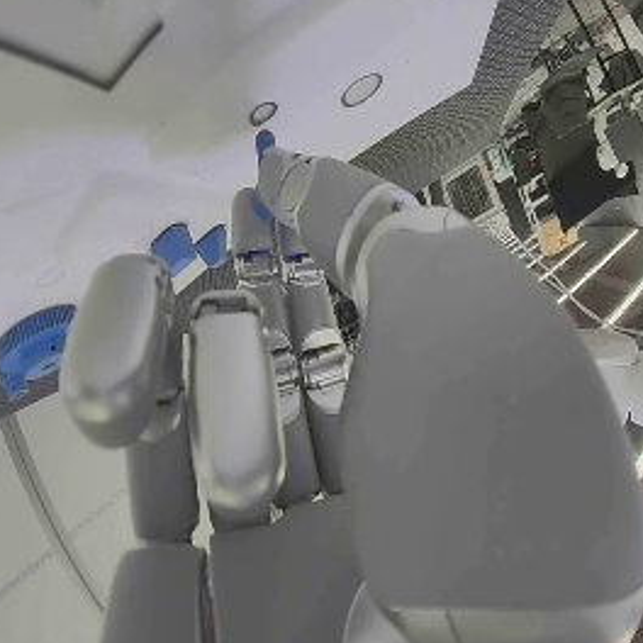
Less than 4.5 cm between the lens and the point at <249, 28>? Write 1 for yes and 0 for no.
0
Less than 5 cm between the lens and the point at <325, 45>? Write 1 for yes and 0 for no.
0
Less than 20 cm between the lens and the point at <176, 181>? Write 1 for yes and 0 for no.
1
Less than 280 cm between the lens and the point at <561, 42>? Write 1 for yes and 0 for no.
1
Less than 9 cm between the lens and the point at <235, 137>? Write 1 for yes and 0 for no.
0
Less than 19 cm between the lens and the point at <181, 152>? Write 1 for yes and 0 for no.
1
